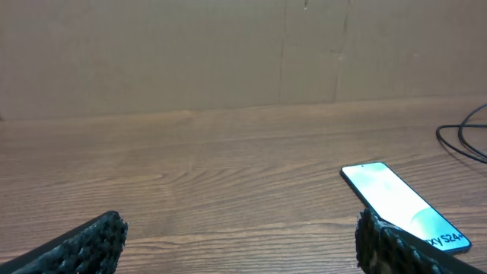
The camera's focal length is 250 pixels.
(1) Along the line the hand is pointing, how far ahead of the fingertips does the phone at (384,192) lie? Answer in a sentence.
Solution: Looking down the gripper's axis, the fingertips are behind the phone at (384,192) by 19.8 cm.
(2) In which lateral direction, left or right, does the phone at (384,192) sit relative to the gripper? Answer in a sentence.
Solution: With respect to the fingers, the phone at (384,192) is located on the right.
